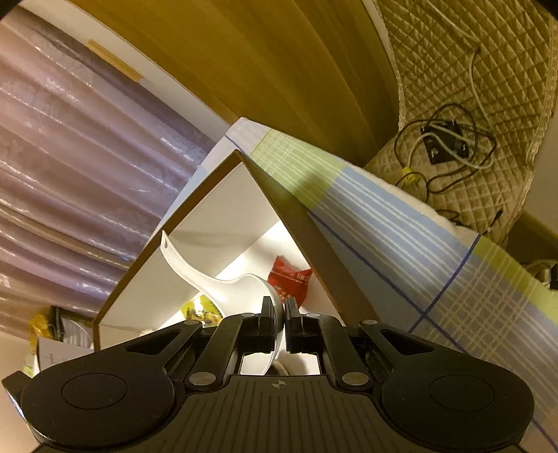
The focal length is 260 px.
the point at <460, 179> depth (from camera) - 42.4 centimeters
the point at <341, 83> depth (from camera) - 51.4 centimeters
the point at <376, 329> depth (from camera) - 8.0 centimeters
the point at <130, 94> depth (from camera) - 79.5 centimeters
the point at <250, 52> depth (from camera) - 36.9 centimeters
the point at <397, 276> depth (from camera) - 22.6 centimeters
